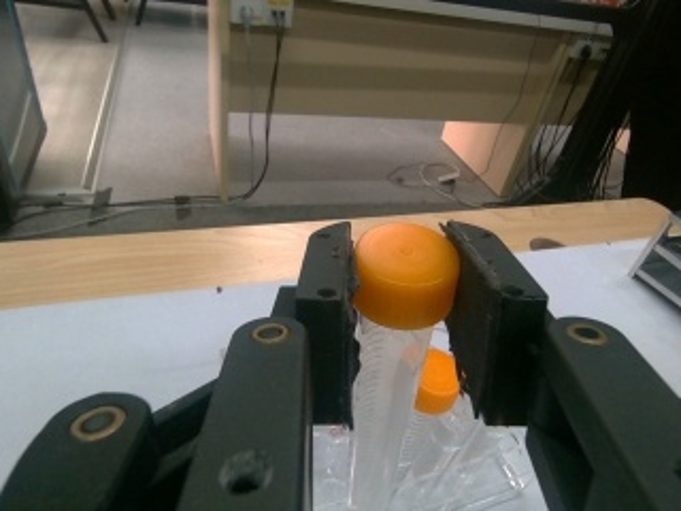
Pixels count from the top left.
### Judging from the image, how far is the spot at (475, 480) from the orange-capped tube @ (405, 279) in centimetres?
20.8 cm

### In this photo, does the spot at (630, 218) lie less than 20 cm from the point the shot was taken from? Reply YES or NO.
NO

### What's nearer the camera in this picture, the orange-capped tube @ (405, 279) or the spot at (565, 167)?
The orange-capped tube @ (405, 279)

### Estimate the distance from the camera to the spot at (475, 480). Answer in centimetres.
25.3 cm

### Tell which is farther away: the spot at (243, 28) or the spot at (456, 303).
The spot at (243, 28)

